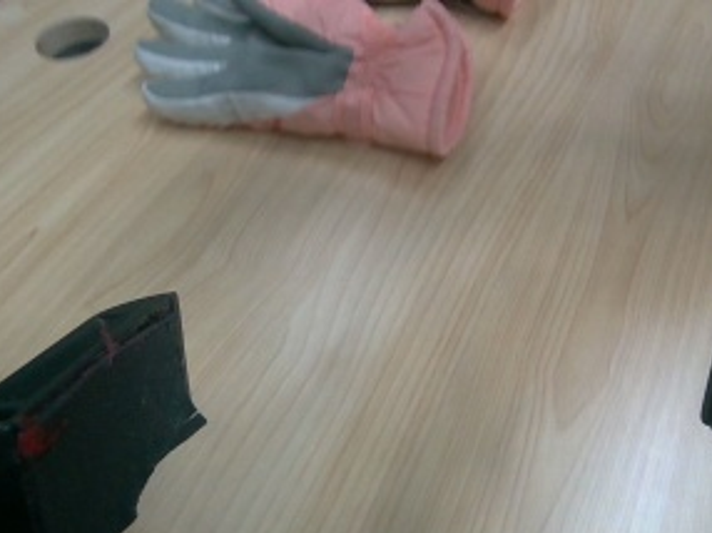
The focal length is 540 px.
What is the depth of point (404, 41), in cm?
29.4
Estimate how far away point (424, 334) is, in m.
0.25
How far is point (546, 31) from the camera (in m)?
0.38
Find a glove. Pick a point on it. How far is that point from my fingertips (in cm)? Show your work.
Where the fingertips would meet: at (441, 335), depth ≈ 11.4 cm
Glove: at (292, 66), depth ≈ 30.4 cm
Forward = object depth − fingertip depth = 30.4 − 11.4 = 19.0 cm
Right of the fingertips ≈ -6.8 cm
Down from the fingertips ≈ -13.9 cm
Total distance = √(forward² + right² + down²) = √(19.0² + (-6.8)² + (-13.9)²) = 24.5 cm
